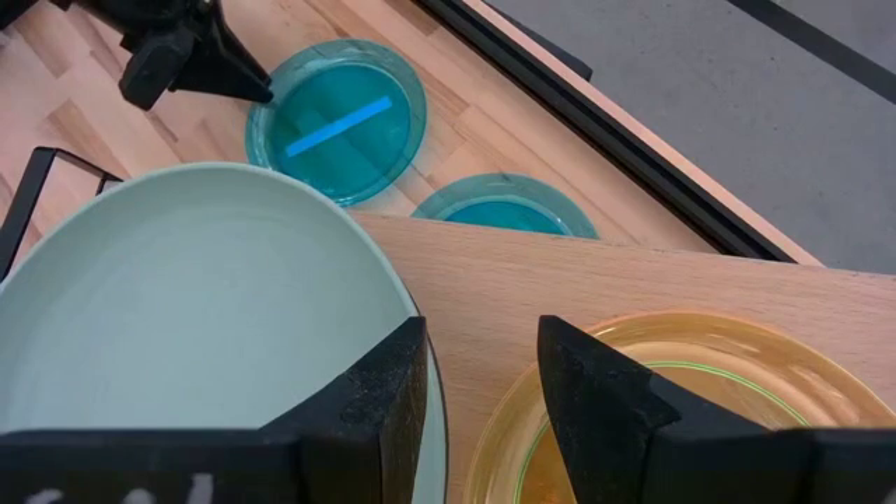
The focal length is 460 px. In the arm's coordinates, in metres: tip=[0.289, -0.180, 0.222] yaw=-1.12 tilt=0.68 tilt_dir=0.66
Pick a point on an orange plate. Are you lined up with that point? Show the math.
Orange plate: at (739, 388)
Spot straight below the gripper: (505, 359)
Offset right in the picture ≈ 0.088 m
Offset up in the picture ≈ -0.011 m
Picture right, in the arm's axes = (cos(yaw), sin(yaw)) = (cos(-1.12), sin(-1.12)) = (0.436, -0.900)
Picture up, in the arm's axes = (-sin(yaw), cos(yaw)) = (0.900, 0.436)
Move = offset right * picture right + offset up * picture up = 0.088 * (0.436, -0.900) + (-0.011) * (0.900, 0.436) = (0.028, -0.084) m
New position = tip + move = (0.289, -0.180) + (0.028, -0.084) = (0.317, -0.264) m
Length of the move = sqrt(0.028^2 + (-0.084)^2) = 0.089 m
Lined up (within 0.02 m)? 0.089 >= 0.02, so no
